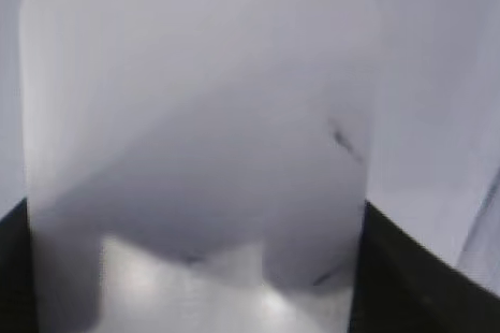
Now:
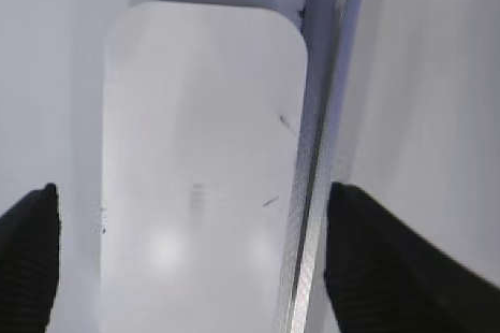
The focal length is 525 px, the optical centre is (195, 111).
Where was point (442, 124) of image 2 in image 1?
out of view
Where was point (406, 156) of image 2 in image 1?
out of view
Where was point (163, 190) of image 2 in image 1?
hidden
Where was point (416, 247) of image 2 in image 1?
on the gripper
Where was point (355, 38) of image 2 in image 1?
out of view
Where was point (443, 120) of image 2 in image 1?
out of view
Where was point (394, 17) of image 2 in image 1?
out of view
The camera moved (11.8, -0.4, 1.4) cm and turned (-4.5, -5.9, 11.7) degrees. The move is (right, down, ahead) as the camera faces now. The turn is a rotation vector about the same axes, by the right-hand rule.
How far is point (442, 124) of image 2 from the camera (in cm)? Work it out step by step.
Same point in image 1: out of view, so can't triangulate
Depth ≈ 19.3 cm
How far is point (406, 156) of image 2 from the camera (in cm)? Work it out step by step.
Same point in image 1: out of view, so can't triangulate
Depth ≈ 19.8 cm
